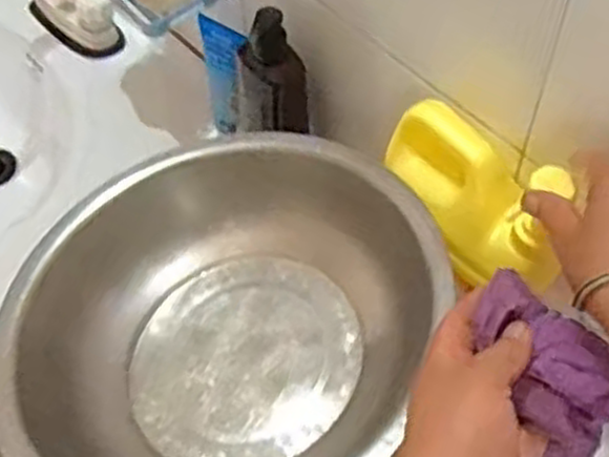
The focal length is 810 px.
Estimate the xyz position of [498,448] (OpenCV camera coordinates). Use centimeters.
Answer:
(8.6, 9.5, 36.1)

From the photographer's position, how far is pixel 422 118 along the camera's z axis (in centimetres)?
56.0

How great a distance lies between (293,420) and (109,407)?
12.1 cm

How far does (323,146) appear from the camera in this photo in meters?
0.600

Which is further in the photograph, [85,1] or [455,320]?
[85,1]

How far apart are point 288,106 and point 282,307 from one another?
0.656 ft

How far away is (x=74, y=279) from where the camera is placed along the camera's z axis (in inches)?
22.97

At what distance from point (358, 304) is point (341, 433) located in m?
0.093

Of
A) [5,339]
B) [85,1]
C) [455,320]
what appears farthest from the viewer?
[85,1]

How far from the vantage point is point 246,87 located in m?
0.716

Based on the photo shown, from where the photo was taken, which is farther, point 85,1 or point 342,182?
point 85,1

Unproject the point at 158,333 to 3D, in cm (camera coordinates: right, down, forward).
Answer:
(-10.1, 7.1, 59.4)

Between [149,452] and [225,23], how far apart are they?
0.408 m

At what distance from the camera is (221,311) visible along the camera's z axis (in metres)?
0.599

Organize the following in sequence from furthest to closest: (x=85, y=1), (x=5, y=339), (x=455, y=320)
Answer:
(x=85, y=1), (x=5, y=339), (x=455, y=320)

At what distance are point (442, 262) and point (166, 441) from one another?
0.211 metres

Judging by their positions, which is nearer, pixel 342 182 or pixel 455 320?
pixel 455 320

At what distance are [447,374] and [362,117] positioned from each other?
1.338 ft

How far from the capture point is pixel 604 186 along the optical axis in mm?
406

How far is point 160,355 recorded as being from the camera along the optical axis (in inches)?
22.99

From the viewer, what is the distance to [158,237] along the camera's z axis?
0.600 metres

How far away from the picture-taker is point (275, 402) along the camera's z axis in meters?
0.549

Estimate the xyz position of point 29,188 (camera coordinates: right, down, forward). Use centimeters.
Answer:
(-33.3, -5.3, 102.2)
